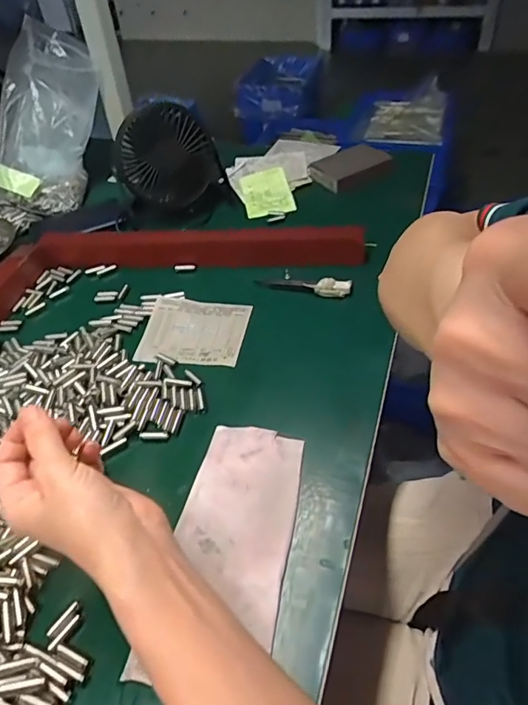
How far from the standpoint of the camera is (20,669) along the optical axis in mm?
312

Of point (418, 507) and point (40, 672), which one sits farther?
point (418, 507)

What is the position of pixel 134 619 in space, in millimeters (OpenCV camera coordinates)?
(-65, 134, 255)

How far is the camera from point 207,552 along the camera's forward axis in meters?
0.36

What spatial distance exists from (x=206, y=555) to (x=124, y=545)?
11.0cm

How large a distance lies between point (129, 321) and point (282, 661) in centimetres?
36.6

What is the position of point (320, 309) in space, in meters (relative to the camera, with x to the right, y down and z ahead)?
(0.060, -0.045, 0.538)

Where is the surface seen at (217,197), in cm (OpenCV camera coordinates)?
(-6.8, -22.8, 74.4)

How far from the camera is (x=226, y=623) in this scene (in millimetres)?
272

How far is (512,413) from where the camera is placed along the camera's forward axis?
4.43 inches

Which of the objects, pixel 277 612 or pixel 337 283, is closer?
pixel 277 612

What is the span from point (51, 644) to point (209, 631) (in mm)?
135

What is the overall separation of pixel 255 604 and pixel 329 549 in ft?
0.21

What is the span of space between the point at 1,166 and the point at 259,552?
63.8 cm

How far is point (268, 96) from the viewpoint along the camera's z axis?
1.96 m

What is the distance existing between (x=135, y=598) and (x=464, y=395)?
8.39 inches

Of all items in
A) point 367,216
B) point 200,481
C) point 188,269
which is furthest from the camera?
point 367,216

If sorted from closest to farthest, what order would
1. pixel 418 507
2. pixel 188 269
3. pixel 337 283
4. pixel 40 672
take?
pixel 40 672, pixel 418 507, pixel 337 283, pixel 188 269

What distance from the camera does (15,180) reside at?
27.97 inches

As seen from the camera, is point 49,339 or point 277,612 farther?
point 49,339

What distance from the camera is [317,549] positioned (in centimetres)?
35.6

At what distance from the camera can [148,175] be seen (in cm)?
65.5

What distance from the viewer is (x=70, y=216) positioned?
718mm
